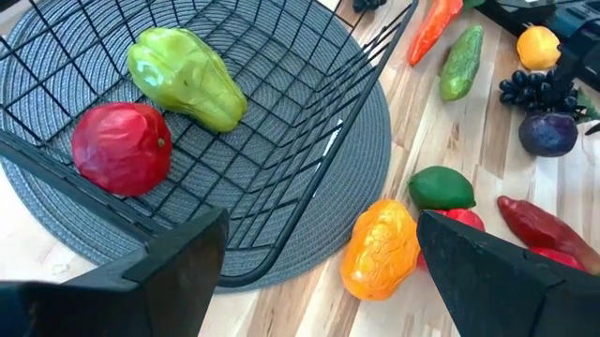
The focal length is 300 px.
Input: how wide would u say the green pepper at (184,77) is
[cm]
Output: roughly 6.3cm
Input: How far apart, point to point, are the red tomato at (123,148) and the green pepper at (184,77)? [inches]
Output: It comes to 2.9in.
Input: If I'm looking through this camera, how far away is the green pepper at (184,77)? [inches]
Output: 9.4in.
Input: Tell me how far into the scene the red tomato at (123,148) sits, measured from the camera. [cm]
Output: It's roughly 20.0cm from the lens.
